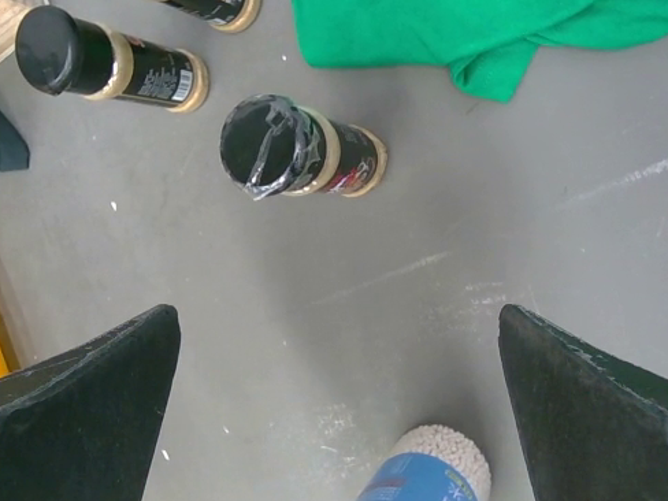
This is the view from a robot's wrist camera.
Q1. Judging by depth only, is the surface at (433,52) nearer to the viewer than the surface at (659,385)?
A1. no

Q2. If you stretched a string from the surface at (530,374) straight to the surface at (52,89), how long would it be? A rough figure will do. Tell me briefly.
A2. Looks like 0.25 m.

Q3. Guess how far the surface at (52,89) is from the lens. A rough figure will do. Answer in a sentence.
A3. That's 0.26 m.

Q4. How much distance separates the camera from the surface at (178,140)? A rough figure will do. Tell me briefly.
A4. 0.36 m.

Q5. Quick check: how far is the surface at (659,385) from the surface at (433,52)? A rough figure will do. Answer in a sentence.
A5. They're about 0.22 m apart.

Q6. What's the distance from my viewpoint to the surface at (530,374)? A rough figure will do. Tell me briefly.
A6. Close to 0.12 m.

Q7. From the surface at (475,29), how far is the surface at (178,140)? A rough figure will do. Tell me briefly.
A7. Close to 0.21 m.

